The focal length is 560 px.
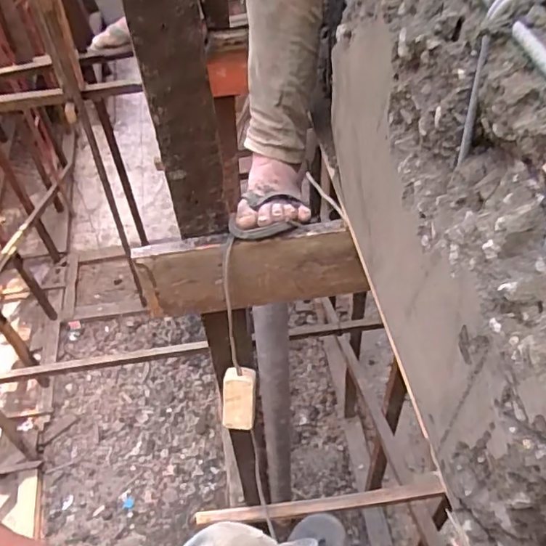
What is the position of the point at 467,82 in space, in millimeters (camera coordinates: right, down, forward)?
(147, -145, 423)

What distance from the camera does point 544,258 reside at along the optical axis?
36.0 cm

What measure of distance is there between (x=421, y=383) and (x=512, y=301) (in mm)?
212

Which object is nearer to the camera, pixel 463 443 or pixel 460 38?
pixel 460 38

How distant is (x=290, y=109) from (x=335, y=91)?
0.107m

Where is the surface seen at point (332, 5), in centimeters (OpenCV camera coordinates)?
(9.5, -42.6, 88.7)

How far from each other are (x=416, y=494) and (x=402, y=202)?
135.9cm

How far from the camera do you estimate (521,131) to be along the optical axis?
360mm

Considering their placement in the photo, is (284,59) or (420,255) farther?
(284,59)

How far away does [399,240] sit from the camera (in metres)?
0.546

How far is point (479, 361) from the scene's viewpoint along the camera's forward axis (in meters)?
0.412

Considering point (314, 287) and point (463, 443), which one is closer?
point (463, 443)

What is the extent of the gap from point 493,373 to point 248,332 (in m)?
0.604

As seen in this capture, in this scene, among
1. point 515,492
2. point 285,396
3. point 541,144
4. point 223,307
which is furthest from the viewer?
point 285,396

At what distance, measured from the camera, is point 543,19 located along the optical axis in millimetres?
358

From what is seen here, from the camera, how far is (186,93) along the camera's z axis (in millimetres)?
588

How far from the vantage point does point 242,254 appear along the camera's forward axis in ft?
2.523

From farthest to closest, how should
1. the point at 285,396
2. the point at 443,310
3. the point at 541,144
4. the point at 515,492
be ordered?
the point at 285,396 > the point at 443,310 > the point at 515,492 > the point at 541,144

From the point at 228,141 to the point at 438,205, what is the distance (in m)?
0.933

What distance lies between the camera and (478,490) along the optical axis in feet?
1.561

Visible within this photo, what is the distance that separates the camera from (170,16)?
1.727 feet

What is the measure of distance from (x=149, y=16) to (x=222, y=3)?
0.591 m

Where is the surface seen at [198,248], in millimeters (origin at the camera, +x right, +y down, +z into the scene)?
(-102, -33, 761)
